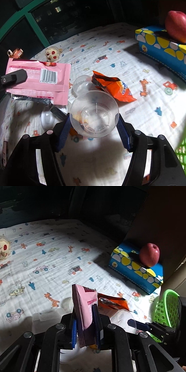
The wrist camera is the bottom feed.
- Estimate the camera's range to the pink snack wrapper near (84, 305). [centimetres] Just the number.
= 9.7
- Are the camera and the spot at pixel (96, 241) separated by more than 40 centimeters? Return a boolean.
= true
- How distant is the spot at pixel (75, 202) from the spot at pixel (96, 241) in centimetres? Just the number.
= 38.6
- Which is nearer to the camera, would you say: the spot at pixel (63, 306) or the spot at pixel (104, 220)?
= spot at pixel (63, 306)
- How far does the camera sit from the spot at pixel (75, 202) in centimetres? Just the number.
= 61.8
